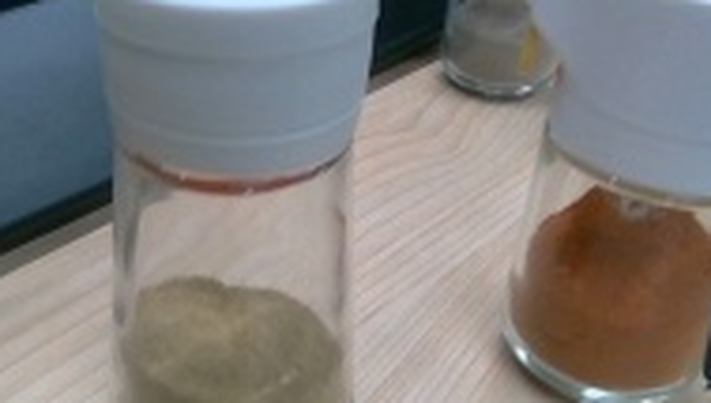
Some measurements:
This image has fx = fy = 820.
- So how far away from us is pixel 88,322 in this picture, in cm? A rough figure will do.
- 26 cm
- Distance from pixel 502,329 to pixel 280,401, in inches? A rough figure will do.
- 4 in
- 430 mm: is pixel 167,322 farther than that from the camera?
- no
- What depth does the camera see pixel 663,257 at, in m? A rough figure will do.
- 0.22 m
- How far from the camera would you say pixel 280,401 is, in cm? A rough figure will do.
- 19 cm
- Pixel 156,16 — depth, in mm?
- 138 mm
